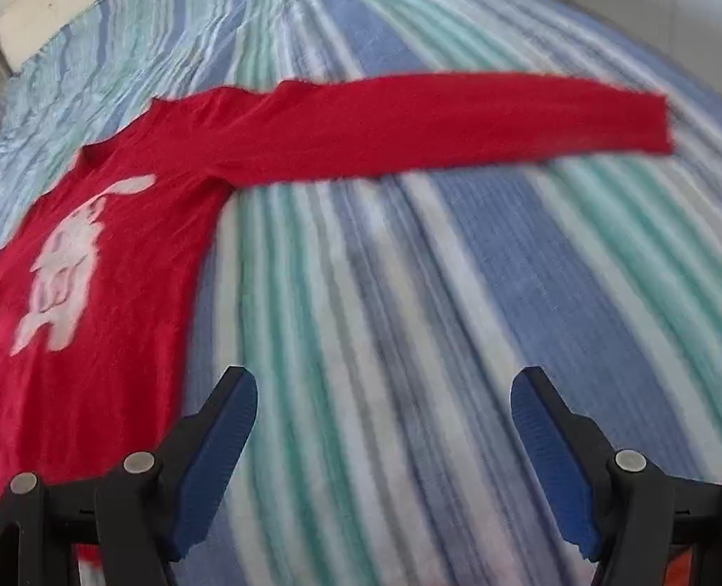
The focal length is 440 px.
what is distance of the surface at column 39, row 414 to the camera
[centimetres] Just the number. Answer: 24.6
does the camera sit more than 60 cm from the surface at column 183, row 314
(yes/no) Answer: no
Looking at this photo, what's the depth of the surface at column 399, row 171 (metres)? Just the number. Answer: 0.275
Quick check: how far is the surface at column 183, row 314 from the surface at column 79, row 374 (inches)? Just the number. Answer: 3.9
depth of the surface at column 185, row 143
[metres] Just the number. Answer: 0.397
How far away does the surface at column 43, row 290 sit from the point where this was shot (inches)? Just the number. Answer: 13.8
